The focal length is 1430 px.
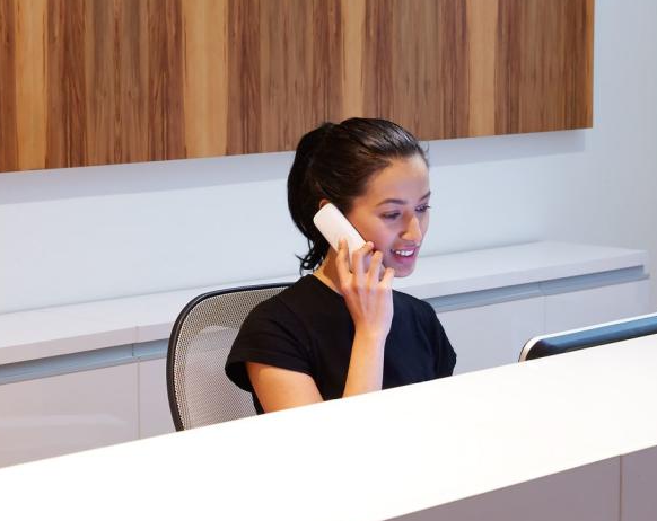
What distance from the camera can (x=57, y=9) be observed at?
357 centimetres

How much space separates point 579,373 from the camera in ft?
5.05

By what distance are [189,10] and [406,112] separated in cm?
86

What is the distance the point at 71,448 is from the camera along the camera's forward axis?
3.37 metres

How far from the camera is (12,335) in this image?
3331mm

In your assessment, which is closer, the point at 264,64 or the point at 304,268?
the point at 304,268

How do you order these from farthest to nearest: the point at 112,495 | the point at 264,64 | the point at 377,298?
1. the point at 264,64
2. the point at 377,298
3. the point at 112,495

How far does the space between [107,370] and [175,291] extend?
0.62m

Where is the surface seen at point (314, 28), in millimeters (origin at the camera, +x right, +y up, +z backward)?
(-40, 671, -4120)

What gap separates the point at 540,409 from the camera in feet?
4.53

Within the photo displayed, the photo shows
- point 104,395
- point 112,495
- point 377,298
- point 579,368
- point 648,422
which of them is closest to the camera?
point 112,495

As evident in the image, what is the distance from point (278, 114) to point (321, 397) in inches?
69.6

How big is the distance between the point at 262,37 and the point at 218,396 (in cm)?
172

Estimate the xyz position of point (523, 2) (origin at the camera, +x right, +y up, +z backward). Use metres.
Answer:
(0.63, 0.84, -4.70)

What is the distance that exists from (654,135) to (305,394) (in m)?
3.29

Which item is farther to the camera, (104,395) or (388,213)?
(104,395)

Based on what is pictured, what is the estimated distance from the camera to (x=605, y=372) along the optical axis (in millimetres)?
1545

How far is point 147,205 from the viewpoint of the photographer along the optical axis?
3.92 metres

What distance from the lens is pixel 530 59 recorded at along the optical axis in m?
4.75

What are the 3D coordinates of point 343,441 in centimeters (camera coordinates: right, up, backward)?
(1, -16, -127)

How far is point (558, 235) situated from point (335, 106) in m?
1.17

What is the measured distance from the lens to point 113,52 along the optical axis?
3705mm

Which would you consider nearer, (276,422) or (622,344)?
(276,422)
